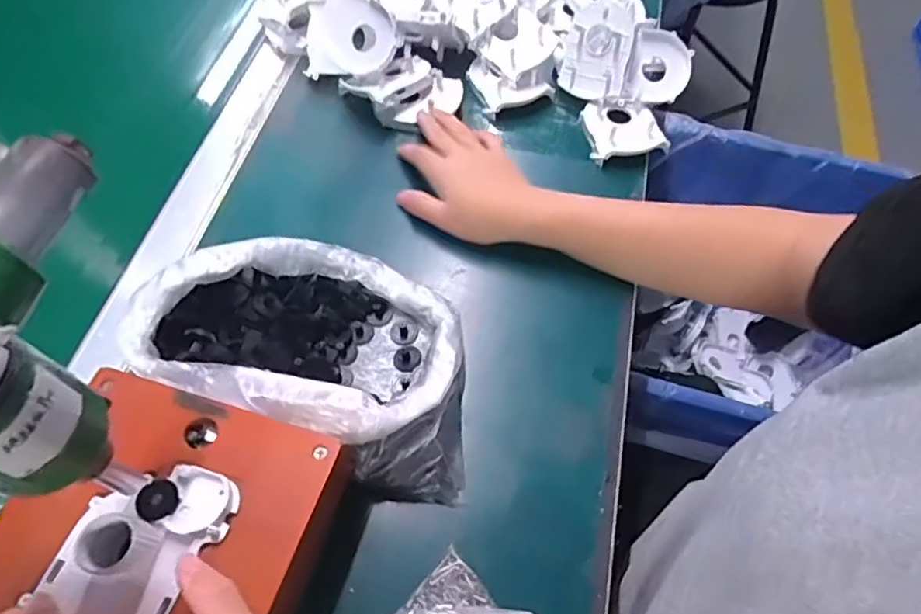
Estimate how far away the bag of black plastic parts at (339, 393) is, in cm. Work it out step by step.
Endpoints: (130, 307), (463, 473)
Actual span ≈ 25.3 cm
Span in pixels = √((463 - 130)² + (473 - 307)²) = 372 px
Focal length ≈ 590 px
Depth = focal length · actual span / span in pixels = 590 · 25.3 / 372 = 40.1 cm
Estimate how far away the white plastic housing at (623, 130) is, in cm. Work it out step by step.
Endpoints: (584, 133), (664, 133)
Actual span ≈ 7.2 cm
Span in pixels = 664 - 584 = 80 px
Depth = focal length · actual span / span in pixels = 590 · 7.2 / 80 = 53.1 cm
